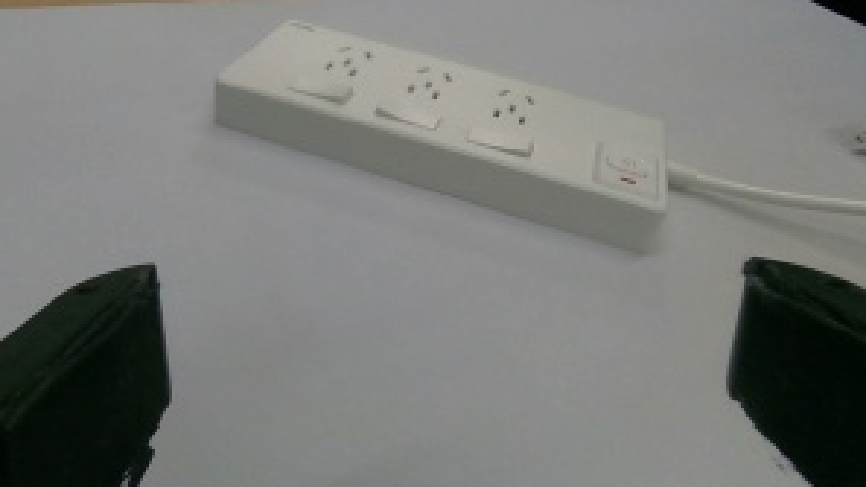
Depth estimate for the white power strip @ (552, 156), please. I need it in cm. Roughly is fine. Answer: 29 cm
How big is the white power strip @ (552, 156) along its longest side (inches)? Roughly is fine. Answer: 8 in
